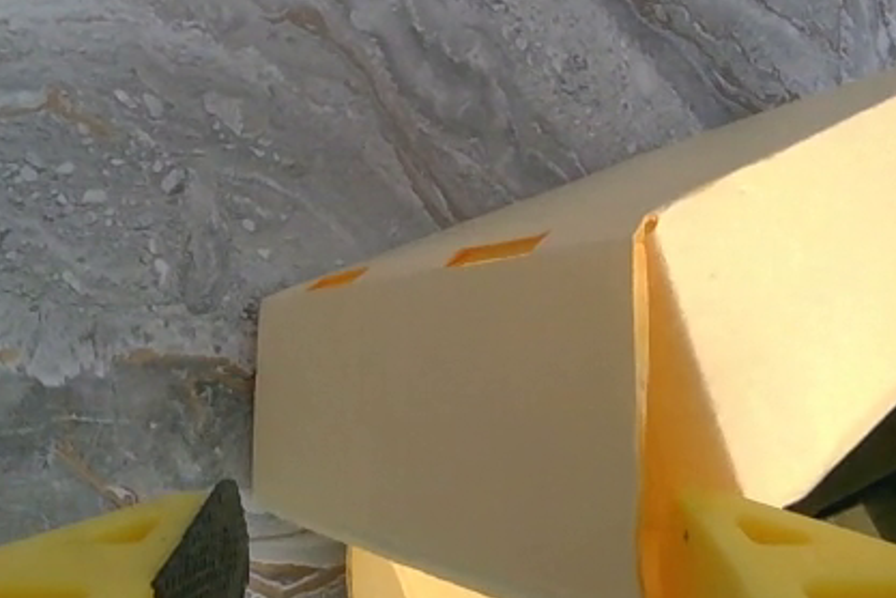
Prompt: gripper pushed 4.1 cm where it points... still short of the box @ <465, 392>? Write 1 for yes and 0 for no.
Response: 0

